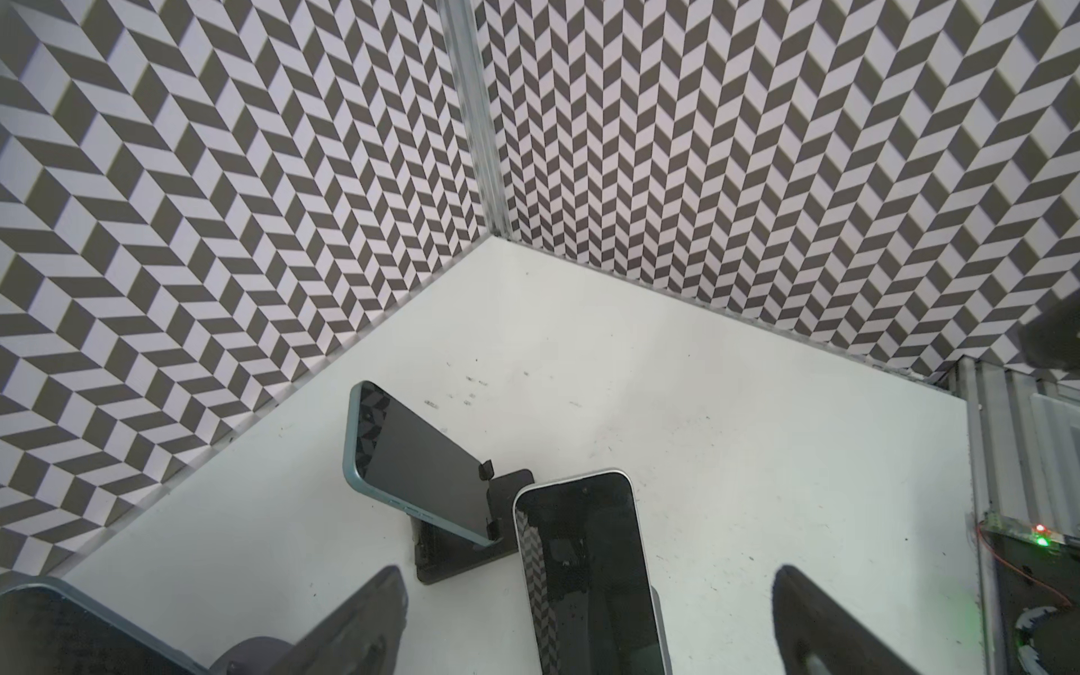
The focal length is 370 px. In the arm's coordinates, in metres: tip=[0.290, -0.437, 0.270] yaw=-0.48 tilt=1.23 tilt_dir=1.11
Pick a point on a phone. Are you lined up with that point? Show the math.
Phone: pixel (589, 584)
Going straight down, the gripper lands: below the image
Error right in the image ≈ 0.001 m
Error up in the image ≈ 0.040 m
Image right, in the arm's axes = (cos(yaw), sin(yaw)) = (cos(-0.48), sin(-0.48)) = (0.887, -0.462)
Image up, in the arm's axes = (-sin(yaw), cos(yaw)) = (0.462, 0.887)
Move = error right * image right + error up * image up = 0.001 * (0.887, -0.462) + 0.040 * (0.462, 0.887) = (0.019, 0.035) m
Target = tip + move = (0.290, -0.437) + (0.019, 0.035) = (0.309, -0.402) m
Distance to move = sqrt(0.019^2 + 0.035^2) = 0.040 m
Lined up (within 0.02 m)? 0.040 >= 0.02, so no
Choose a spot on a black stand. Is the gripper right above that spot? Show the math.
Black stand: pixel (450, 554)
Going straight down, the gripper lands: below the image
Error right in the image ≈ -0.122 m
Error up in the image ≈ 0.091 m
Image right, in the arm's axes = (cos(yaw), sin(yaw)) = (cos(-0.48), sin(-0.48)) = (0.887, -0.462)
Image up, in the arm's axes = (-sin(yaw), cos(yaw)) = (0.462, 0.887)
Move = error right * image right + error up * image up = -0.122 * (0.887, -0.462) + 0.091 * (0.462, 0.887) = (-0.066, 0.137) m
Target = tip + move = (0.290, -0.437) + (-0.066, 0.137) = (0.224, -0.300) m
Distance to move = sqrt((-0.066)^2 + 0.137^2) = 0.152 m
Lined up (within 0.02 m)? 0.152 >= 0.02, so no
